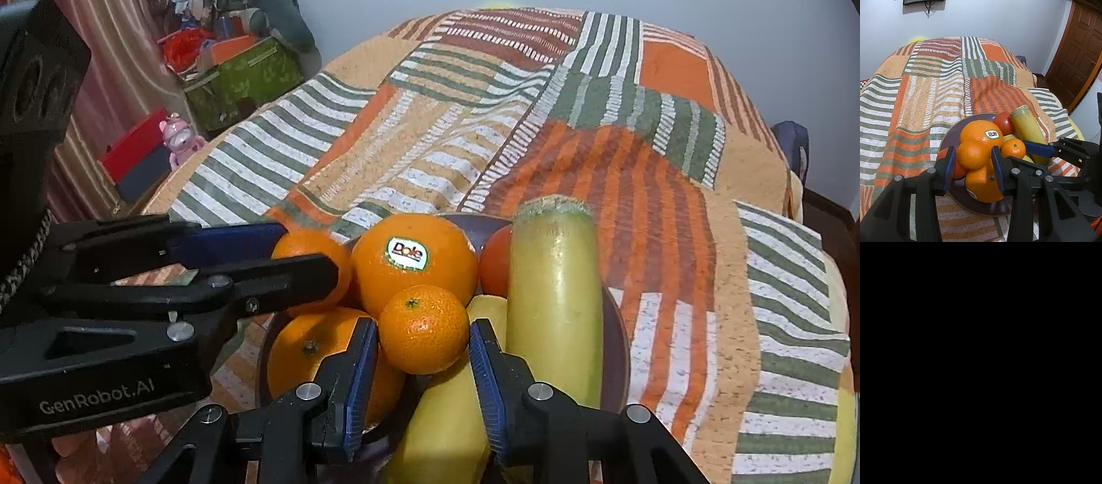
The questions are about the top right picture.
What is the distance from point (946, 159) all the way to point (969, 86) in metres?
0.24

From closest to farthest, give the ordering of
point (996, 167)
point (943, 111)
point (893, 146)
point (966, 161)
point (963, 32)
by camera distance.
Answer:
point (996, 167) → point (966, 161) → point (893, 146) → point (943, 111) → point (963, 32)

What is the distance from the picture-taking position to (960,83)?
278 millimetres

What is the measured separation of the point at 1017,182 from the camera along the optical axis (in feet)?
0.22

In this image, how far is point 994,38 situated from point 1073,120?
52.22 inches

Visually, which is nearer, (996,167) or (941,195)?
(941,195)

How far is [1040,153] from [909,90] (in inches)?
12.59

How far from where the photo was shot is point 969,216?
118mm

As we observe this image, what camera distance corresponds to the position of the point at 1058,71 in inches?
60.14

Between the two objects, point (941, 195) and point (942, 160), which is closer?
point (941, 195)

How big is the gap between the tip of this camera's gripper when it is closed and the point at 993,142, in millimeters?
32

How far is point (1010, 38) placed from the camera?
1.15m

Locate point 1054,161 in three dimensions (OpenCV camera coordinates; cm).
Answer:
(15.5, 8.5, 19.5)

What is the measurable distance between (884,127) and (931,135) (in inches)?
4.62

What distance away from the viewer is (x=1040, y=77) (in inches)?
76.18

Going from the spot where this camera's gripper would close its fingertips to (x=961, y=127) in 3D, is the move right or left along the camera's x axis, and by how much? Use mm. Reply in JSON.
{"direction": "left", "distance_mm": 28}

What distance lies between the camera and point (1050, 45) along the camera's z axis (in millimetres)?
1385

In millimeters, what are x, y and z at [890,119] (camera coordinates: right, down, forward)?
(-199, -3, 195)

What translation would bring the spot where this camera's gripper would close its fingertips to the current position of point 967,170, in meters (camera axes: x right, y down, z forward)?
(-0.010, 0.027, 0.002)

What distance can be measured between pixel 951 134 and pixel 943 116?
0.132ft

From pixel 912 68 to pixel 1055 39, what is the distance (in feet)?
7.28

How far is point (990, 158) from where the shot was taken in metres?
0.14

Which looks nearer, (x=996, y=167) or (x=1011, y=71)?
(x=996, y=167)

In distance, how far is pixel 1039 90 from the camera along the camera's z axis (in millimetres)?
365

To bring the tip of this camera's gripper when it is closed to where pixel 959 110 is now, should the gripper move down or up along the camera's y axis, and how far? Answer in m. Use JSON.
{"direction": "up", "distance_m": 0.055}

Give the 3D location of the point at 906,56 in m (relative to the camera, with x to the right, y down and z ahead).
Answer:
(-0.257, -0.225, 0.290)

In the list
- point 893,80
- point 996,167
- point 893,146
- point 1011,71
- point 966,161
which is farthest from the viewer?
point 1011,71
